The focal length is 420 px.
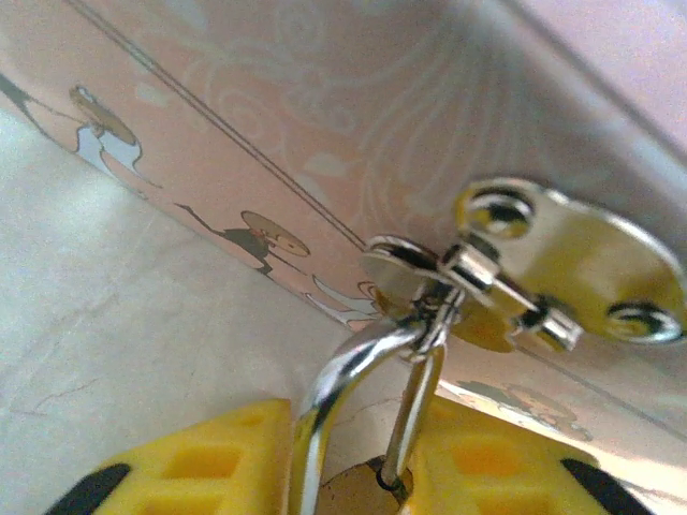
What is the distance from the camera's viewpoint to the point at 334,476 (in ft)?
0.300

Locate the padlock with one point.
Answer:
[323,398]

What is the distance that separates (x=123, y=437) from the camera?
0.085 m

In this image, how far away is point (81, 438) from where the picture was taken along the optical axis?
0.083m

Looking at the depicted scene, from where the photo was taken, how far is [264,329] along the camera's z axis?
9.9cm

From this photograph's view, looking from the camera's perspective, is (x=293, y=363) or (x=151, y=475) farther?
(x=293, y=363)

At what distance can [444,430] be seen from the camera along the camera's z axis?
0.237 ft

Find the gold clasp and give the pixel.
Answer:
(558, 269)

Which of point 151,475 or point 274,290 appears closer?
point 151,475

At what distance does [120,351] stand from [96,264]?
19mm

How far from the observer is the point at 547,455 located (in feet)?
0.211

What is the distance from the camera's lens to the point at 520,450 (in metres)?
0.066

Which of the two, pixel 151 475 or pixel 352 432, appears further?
pixel 352 432

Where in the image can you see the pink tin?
(323, 107)

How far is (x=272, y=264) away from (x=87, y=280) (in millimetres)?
39

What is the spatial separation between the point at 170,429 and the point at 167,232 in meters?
0.043

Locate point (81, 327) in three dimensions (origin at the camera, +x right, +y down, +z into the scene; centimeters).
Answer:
(-5.3, 1.4, 8.6)

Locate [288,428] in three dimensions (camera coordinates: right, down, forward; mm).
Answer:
(-10, 35, 85)

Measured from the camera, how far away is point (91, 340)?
3.41 inches

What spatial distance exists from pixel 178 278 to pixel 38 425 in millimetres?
38
